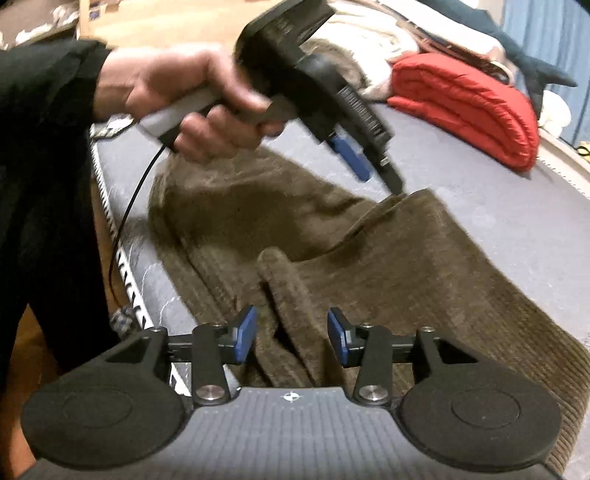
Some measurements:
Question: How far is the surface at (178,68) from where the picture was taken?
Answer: 184 mm

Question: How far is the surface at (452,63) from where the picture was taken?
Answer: 671 mm

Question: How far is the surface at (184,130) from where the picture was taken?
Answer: 214 mm

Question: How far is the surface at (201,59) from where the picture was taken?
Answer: 186 mm

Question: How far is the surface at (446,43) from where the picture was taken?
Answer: 681 mm

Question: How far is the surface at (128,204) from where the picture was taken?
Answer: 415 mm

